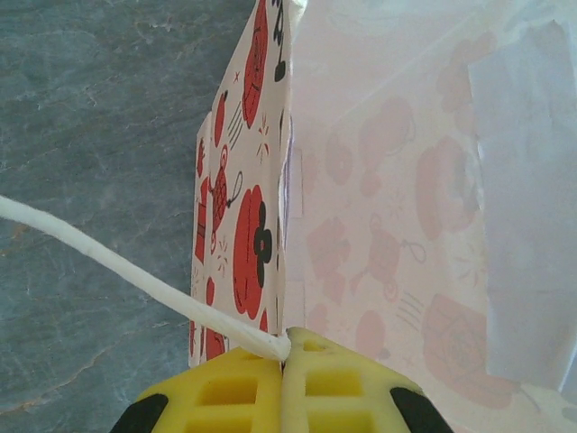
### Which of the two, the spot at 102,190 or the spot at 279,391, is further from the camera?
The spot at 102,190 is farther.

### Camera distance of the spot at 51,270 in millimetres?
I'd say 316 millimeters.

### At what distance from the camera does the spot at 114,348 appear in millimetres?
It's roughly 321 millimeters from the lens.

### From the camera, how far is the spot at 53,188 in millimetres?
Roughly 326 millimeters from the viewpoint.

